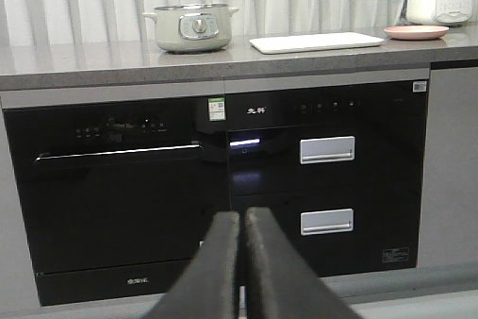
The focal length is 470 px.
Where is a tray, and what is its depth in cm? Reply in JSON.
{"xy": [316, 42], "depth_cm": 146.0}
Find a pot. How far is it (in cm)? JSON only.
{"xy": [190, 27], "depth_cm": 137.2}
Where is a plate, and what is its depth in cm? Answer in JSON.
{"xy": [417, 32], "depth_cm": 144.4}
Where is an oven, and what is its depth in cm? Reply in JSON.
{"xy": [113, 191], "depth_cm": 134.5}
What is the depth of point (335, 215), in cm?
145.6
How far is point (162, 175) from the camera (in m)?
1.348
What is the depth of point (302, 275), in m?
0.088
